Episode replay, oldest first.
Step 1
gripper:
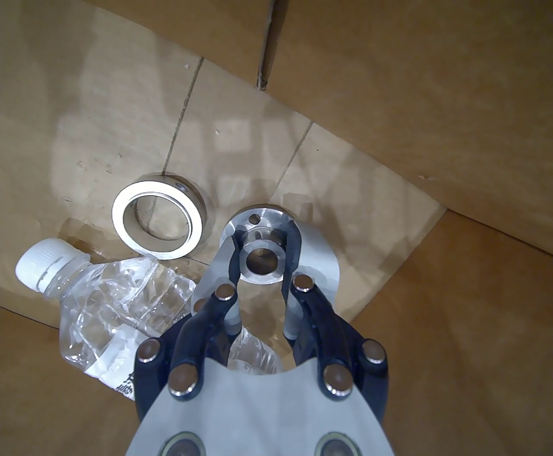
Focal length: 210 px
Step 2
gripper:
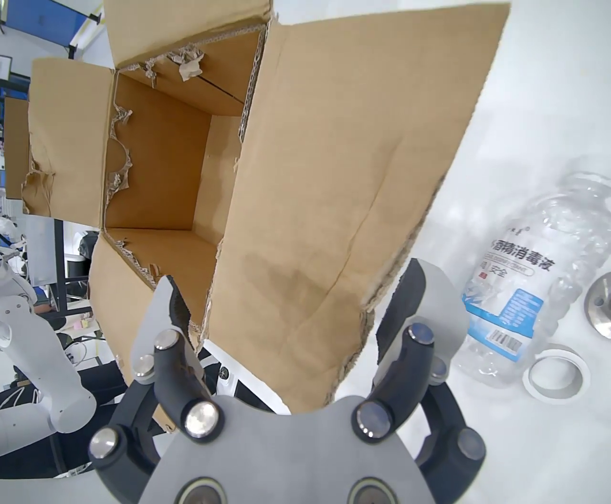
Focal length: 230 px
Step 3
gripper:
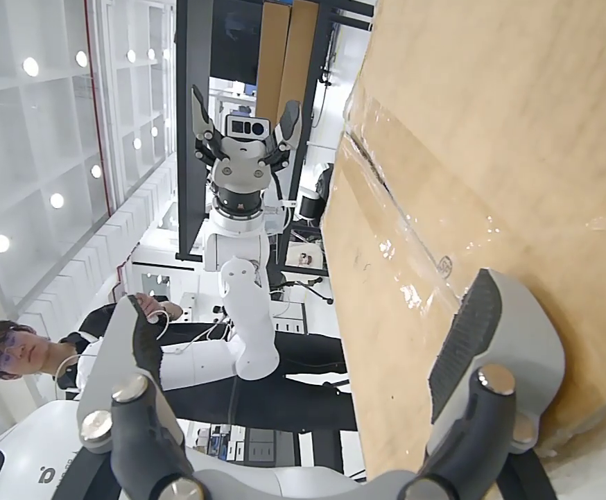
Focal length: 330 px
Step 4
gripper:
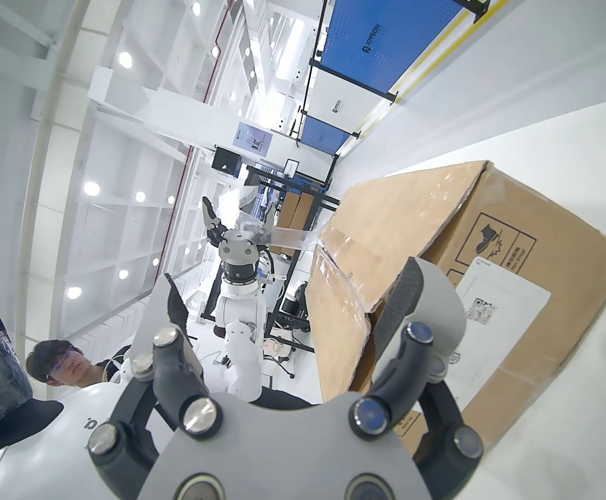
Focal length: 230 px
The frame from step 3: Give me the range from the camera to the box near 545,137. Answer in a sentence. Judging by eye, the box near 545,137 is 85 millimetres from the camera.
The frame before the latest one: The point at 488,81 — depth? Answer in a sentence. From the lens, the point at 488,81 is about 111 millimetres away.
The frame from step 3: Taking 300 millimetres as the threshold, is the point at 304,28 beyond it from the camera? yes
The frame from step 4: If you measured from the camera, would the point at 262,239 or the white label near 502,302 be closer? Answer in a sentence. Comparing the point at 262,239 with the white label near 502,302, the nearer to the camera is the white label near 502,302.
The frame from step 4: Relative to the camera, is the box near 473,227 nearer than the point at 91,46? yes
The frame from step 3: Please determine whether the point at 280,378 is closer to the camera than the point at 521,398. no
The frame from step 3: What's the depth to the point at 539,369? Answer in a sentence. The z-distance from the camera to the point at 539,369 is 69 millimetres.
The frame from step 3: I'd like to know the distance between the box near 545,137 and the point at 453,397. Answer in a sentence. The box near 545,137 and the point at 453,397 sit about 73 millimetres from each other.
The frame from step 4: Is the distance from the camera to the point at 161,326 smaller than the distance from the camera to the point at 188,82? yes
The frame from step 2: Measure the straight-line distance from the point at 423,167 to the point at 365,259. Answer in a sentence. The distance separating the point at 423,167 and the point at 365,259 is roughly 49 millimetres.
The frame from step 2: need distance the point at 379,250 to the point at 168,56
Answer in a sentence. The point at 168,56 lies at a distance from the point at 379,250 of about 273 millimetres.
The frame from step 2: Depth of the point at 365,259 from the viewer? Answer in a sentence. Judging by eye, the point at 365,259 is 117 millimetres from the camera.
